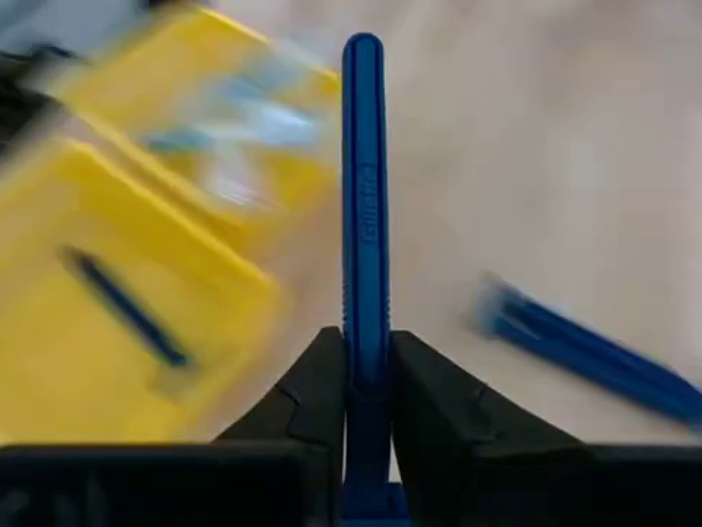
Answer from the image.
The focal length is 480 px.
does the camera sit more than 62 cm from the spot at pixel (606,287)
no
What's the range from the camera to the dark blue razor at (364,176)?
9.6 cm
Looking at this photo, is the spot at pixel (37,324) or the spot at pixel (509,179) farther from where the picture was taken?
the spot at pixel (509,179)
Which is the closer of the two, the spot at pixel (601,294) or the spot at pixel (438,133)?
the spot at pixel (601,294)
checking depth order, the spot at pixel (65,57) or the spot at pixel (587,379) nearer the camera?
the spot at pixel (587,379)
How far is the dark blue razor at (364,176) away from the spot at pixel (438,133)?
24.5 cm
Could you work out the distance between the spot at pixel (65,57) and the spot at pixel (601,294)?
41.3 cm
